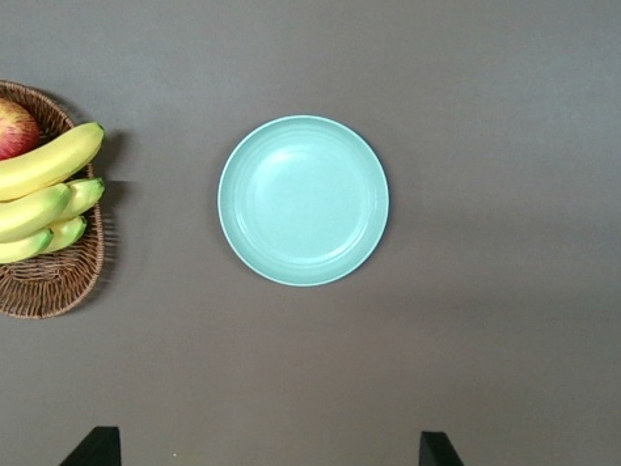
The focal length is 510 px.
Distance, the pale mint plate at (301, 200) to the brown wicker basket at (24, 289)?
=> Close to 367 millimetres.
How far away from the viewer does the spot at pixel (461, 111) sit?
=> The spot at pixel (461, 111) sits about 600 millimetres away.
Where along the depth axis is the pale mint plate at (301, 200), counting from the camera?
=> That's 614 millimetres.
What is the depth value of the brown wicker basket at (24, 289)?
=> 627 millimetres, roughly.
